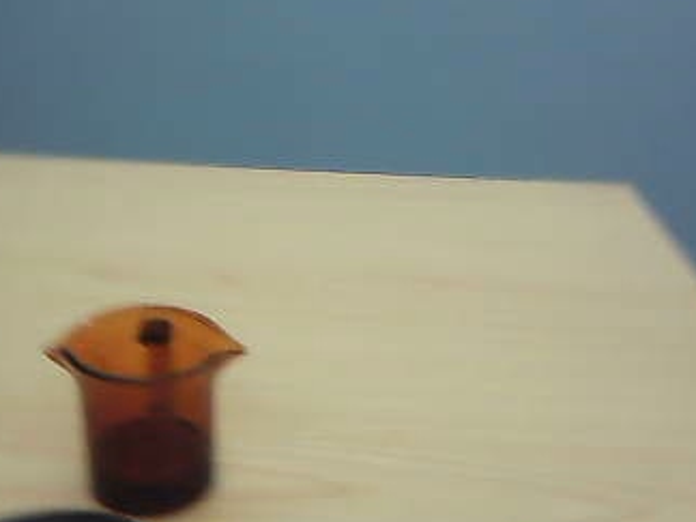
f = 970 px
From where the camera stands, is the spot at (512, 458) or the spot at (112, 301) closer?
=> The spot at (512, 458), it seems.
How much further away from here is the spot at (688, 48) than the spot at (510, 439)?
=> Around 138.8 cm, I think.
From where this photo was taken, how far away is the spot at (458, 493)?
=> Its depth is about 38.2 cm.
